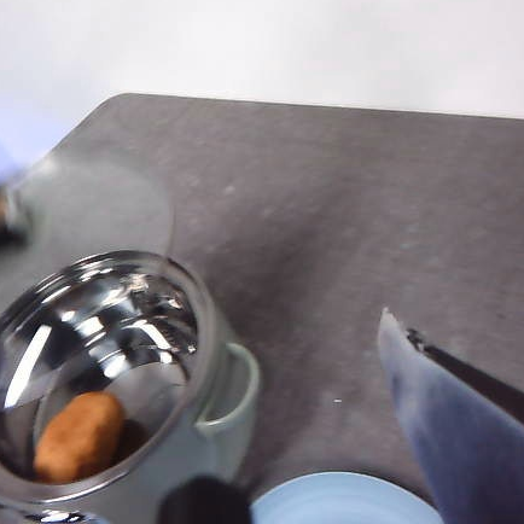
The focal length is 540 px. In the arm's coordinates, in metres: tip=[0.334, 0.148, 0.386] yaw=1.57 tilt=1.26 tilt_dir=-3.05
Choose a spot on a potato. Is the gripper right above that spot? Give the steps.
Potato: pixel (80, 435)
Going straight down, the gripper lands: below the image
Offset right in the image: about -0.176 m
Offset up in the image: about 0.151 m
Image right, in the arm's axes = (cos(yaw), sin(yaw)) = (cos(1.57), sin(1.57)) = (0.001, 1.000)
Image up, in the arm's axes = (-sin(yaw), cos(yaw)) = (-1.000, 0.001)
Move = offset right * image right + offset up * image up = -0.176 * (0.001, 1.000) + 0.151 * (-1.000, 0.001) = (-0.151, -0.176) m
Target = tip + move = (0.334, 0.148) + (-0.151, -0.176) = (0.183, -0.028) m
Distance to move = sqrt((-0.151)^2 + (-0.176)^2) = 0.232 m
Lined up (within 0.02 m)? 0.232 >= 0.02, so no
